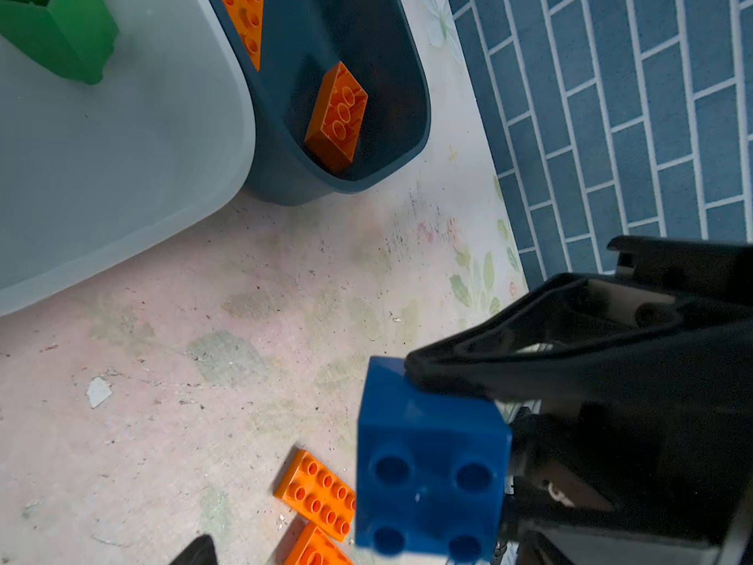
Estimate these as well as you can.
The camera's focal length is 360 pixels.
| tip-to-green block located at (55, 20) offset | 12 cm to the left; 13 cm up; 12 cm forward |
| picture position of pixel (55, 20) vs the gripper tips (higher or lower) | higher |
